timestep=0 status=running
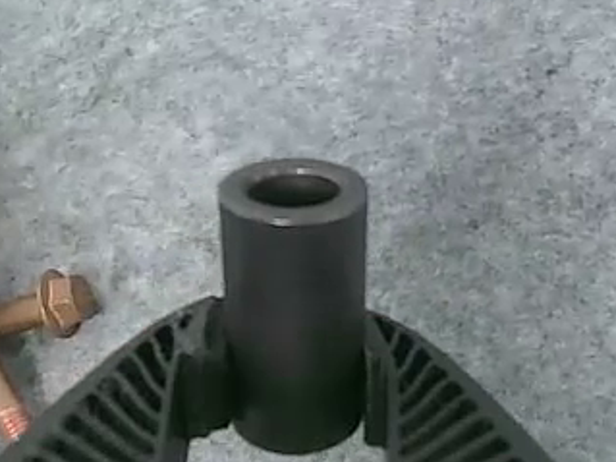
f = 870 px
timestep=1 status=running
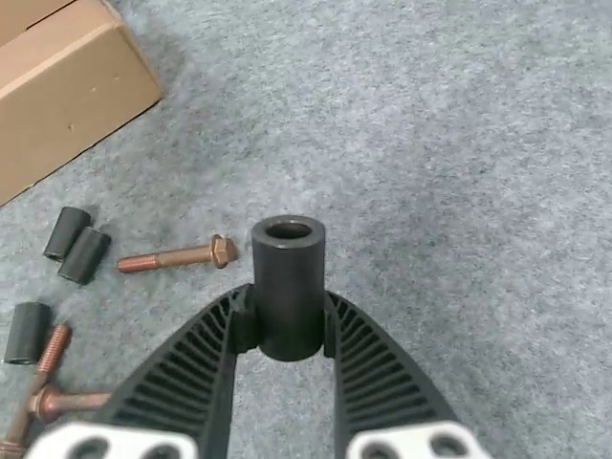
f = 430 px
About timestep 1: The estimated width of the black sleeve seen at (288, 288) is 0.8 inches.
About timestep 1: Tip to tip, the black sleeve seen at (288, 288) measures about 1.6 inches.
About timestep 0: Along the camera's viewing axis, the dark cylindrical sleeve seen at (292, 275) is 4.4 inches out.
